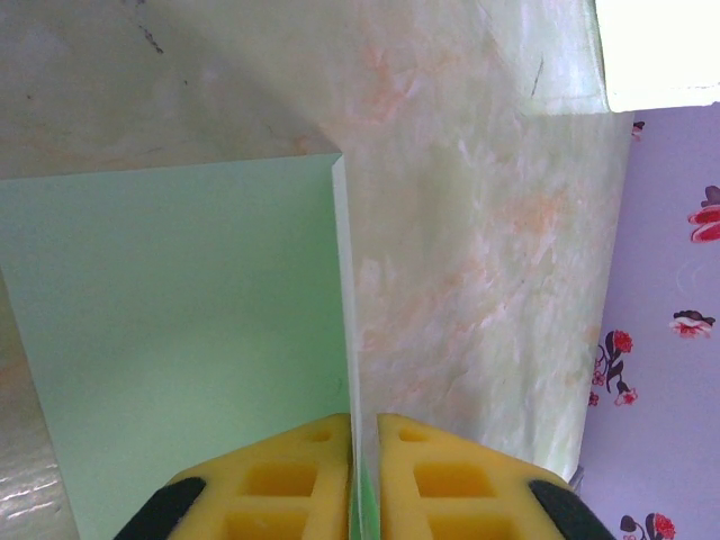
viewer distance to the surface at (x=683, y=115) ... 569 millimetres
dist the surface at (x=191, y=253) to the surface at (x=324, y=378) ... 70 millimetres
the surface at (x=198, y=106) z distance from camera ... 108 millimetres
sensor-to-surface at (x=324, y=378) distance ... 158 millimetres
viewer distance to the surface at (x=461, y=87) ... 206 millimetres
